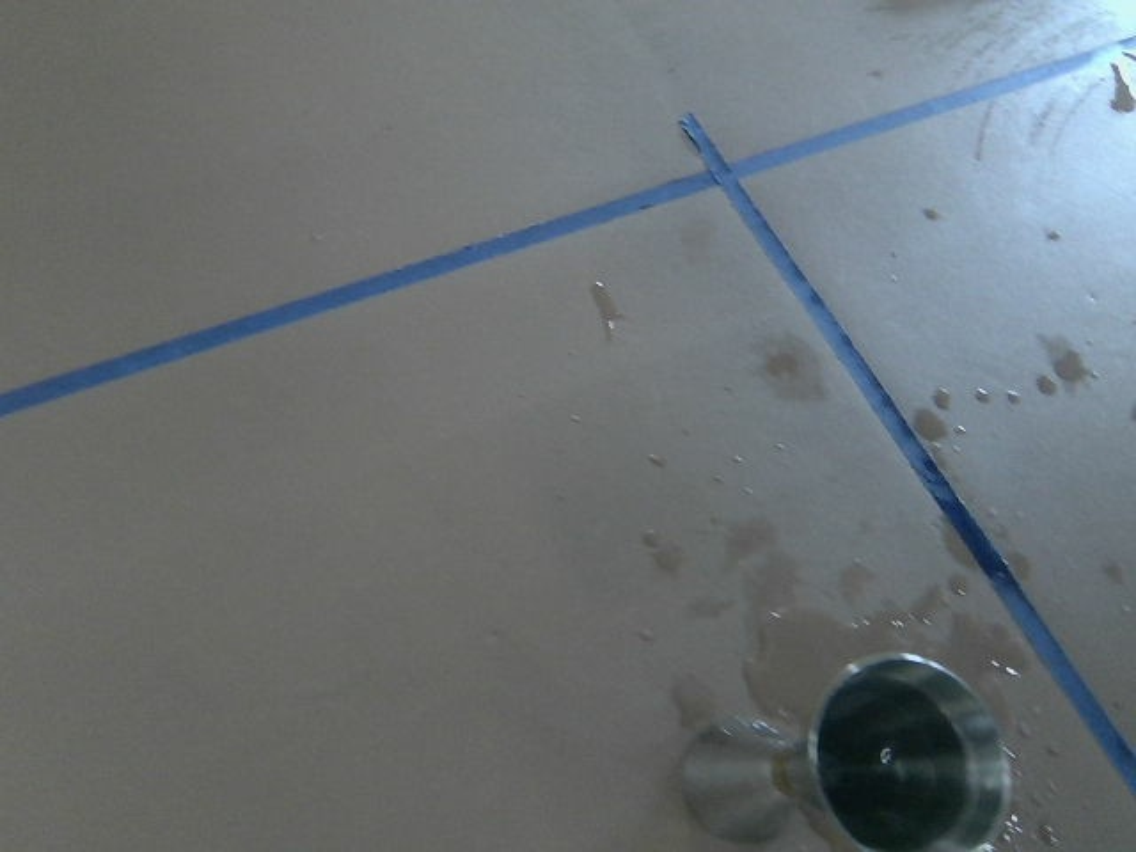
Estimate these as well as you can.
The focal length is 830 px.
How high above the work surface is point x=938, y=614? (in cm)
0.0 centimetres
